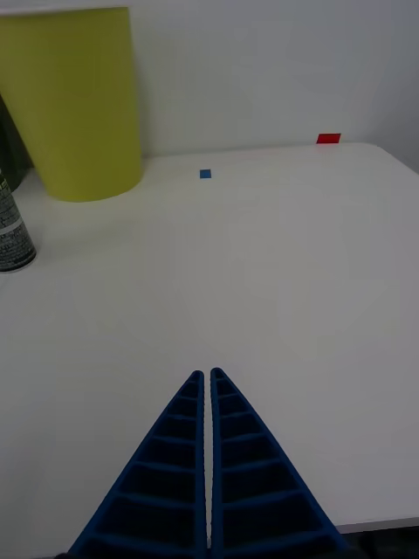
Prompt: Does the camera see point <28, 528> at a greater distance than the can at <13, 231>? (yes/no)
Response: No

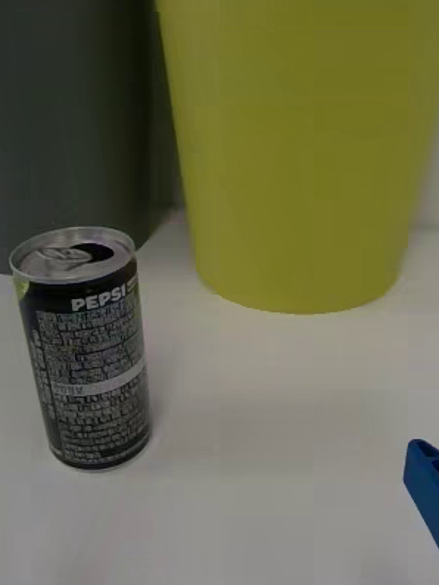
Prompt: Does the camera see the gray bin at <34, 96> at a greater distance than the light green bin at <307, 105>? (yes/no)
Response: Yes

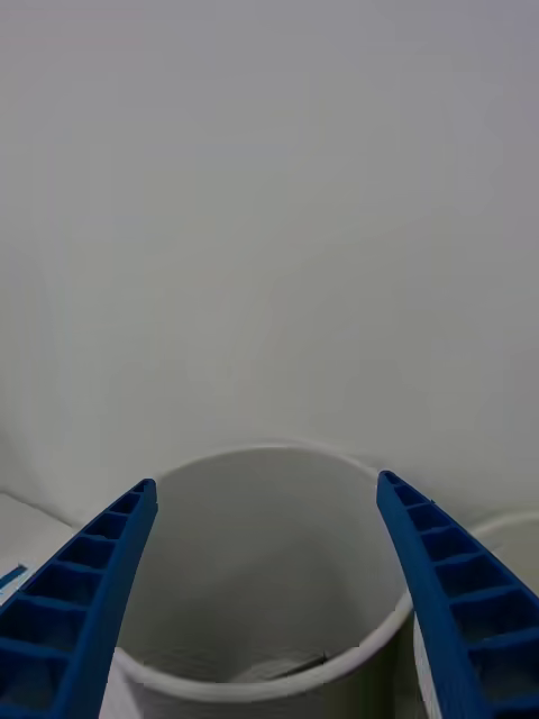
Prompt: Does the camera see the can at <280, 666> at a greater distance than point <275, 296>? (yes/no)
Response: Yes

